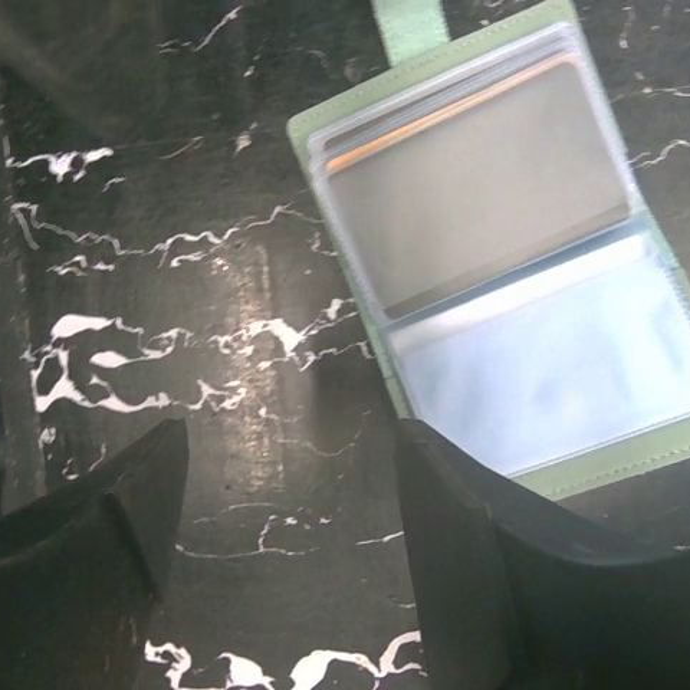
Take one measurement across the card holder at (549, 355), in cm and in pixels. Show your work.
Actual span: about 15.6 cm
Opposite edges: (419, 58), (605, 482)
Apparent span = sqrt((605 - 419)^2 + (482 - 58)^2) = 463 px
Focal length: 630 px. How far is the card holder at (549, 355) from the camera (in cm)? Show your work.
Distance from the camera = focal length * actual span / apparent span = 630 * 15.6 / 463 = 21.2 cm
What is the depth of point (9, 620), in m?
0.058
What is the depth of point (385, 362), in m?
0.226
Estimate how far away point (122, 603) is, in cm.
9.4
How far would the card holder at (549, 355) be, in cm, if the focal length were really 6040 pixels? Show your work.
Distance from the camera = focal length * actual span / apparent span = 6040 * 15.6 / 463 = 203.5 cm
